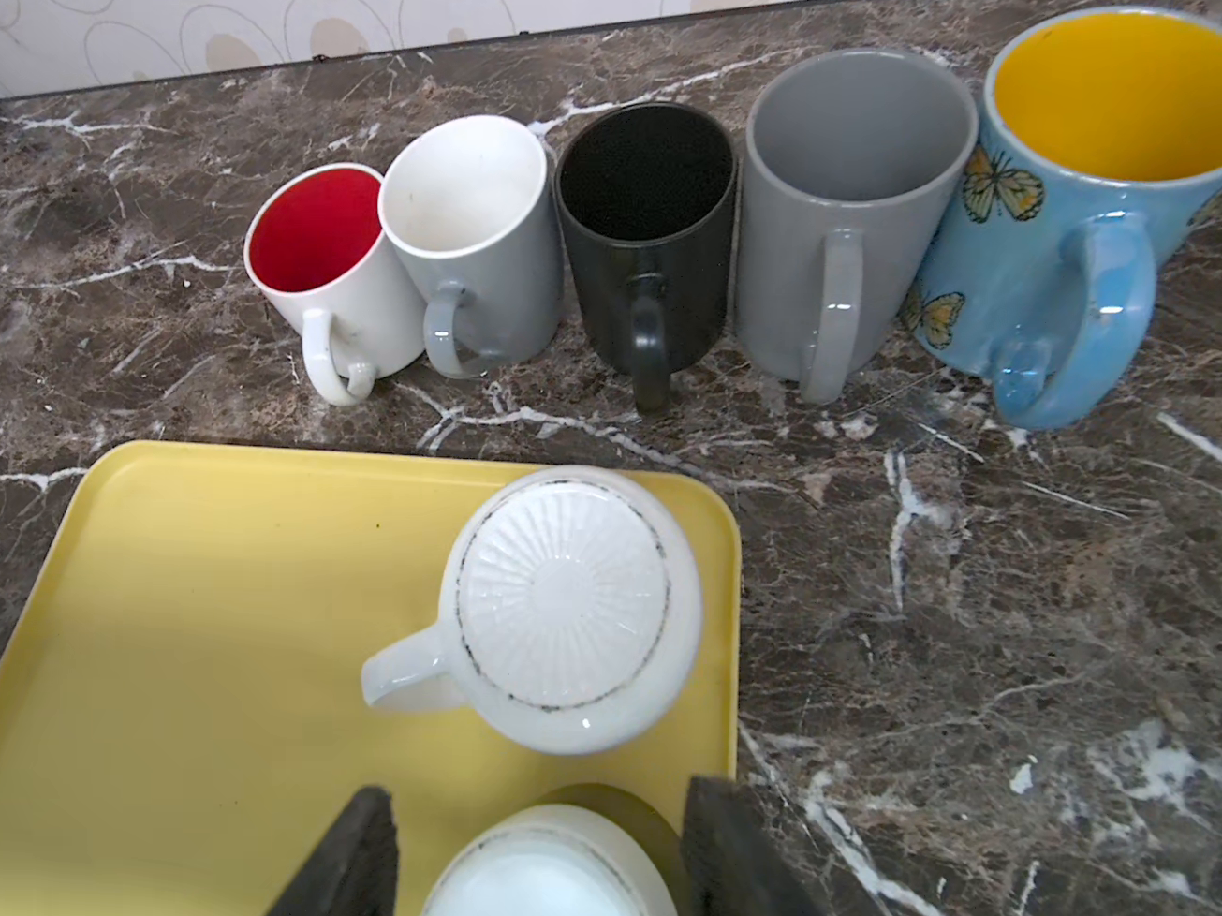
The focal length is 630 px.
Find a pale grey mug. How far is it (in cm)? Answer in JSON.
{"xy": [863, 124], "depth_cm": 26.6}
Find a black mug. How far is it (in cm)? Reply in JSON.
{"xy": [645, 178], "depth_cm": 31.4}
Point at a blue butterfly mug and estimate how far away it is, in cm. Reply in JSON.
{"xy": [1132, 104], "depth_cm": 24.2}
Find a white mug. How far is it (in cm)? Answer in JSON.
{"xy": [320, 260], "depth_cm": 36.6}
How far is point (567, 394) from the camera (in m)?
0.350
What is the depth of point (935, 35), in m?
0.403
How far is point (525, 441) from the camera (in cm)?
34.3
